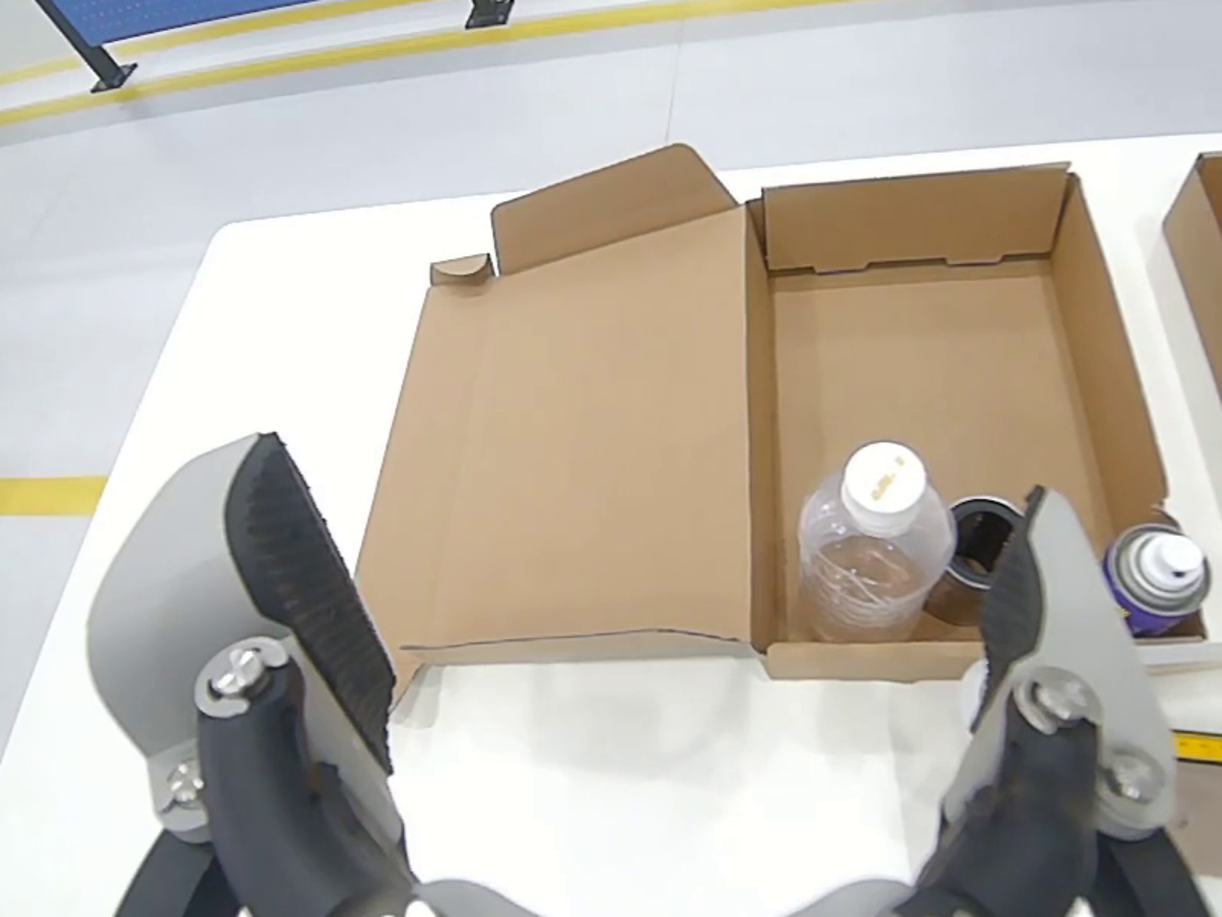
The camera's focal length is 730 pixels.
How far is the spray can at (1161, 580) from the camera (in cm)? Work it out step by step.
Real span ≈ 4.7 cm
Edge pixels: (1137, 526), (1181, 623)
Span in pixels = √((1181 - 1137)² + (623 - 526)²) = 107 px
Distance from the camera = focal length · real span / span in pixels = 730 · 4.7 / 107 = 32.1 cm
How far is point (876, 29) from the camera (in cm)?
194.1
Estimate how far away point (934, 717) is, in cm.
40.1
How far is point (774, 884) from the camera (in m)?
0.377
